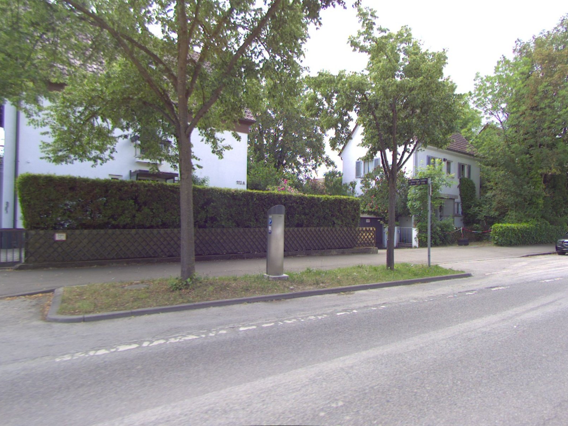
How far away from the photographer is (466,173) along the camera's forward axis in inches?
1125

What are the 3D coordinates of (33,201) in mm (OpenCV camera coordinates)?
(-6345, -283, 8849)

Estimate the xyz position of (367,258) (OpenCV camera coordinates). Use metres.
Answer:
(3.04, 1.58, 12.70)

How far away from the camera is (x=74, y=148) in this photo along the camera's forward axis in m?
8.57

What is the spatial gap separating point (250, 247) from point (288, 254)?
1448 mm

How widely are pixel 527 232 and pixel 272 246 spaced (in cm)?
2029

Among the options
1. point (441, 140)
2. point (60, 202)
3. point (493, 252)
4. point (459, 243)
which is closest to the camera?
point (60, 202)

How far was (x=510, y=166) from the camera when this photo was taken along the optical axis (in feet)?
75.0

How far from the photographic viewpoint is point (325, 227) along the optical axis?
45.2ft

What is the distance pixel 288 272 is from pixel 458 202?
920 inches

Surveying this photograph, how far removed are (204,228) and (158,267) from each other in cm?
230

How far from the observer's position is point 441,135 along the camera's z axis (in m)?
11.4

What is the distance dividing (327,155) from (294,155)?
12.8ft

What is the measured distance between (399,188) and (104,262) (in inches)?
787

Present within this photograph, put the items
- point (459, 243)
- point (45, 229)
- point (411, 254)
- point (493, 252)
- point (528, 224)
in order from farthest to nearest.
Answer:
1. point (528, 224)
2. point (459, 243)
3. point (493, 252)
4. point (411, 254)
5. point (45, 229)

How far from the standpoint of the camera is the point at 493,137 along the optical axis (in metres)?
24.1

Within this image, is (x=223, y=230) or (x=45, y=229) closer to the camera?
(x=45, y=229)

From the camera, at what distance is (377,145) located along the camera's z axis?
10.4 metres

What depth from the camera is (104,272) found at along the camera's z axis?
333 inches

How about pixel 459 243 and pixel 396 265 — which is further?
pixel 459 243

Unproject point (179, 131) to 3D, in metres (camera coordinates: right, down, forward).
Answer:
(-2.03, -1.51, 6.80)

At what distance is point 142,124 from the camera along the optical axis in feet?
30.9
